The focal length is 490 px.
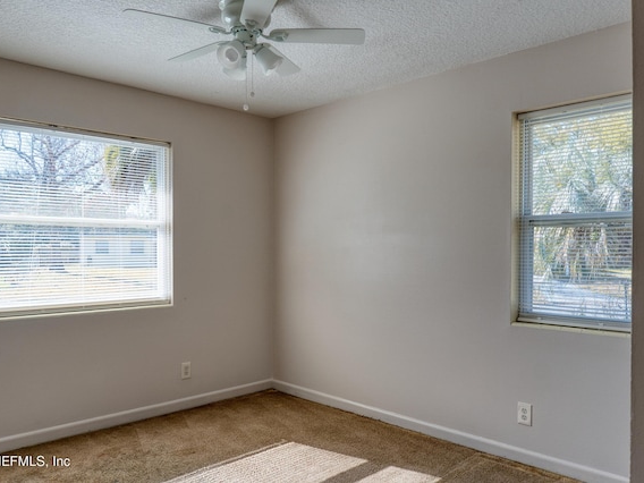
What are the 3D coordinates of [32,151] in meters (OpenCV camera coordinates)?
(-1.94, -0.60, 3.20)

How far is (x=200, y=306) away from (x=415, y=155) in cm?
211

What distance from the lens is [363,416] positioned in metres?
3.74

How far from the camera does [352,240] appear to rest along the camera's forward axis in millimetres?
3916

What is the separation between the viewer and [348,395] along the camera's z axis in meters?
3.91

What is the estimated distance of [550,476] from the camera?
275 cm

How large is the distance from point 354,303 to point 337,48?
1.93m

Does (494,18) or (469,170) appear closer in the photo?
(494,18)

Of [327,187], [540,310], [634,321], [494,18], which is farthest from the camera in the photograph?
[327,187]

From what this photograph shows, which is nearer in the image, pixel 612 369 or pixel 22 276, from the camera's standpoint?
pixel 612 369

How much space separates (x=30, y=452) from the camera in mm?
2996

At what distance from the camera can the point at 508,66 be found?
9.91 feet

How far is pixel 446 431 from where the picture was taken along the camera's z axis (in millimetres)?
3275

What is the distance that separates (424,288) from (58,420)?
2657 millimetres

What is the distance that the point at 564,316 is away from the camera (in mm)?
2874

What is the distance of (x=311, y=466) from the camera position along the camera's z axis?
9.45 ft

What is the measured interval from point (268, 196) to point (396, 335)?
1.80 metres

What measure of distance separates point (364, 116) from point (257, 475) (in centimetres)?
263

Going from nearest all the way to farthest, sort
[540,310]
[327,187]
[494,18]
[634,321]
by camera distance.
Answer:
1. [634,321]
2. [494,18]
3. [540,310]
4. [327,187]

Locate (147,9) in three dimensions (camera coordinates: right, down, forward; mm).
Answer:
(-872, -1161, 2406)

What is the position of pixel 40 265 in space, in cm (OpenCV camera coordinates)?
(-191, 17, 324)

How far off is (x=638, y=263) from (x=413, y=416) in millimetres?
2911

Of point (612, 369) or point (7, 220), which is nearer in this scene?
point (612, 369)
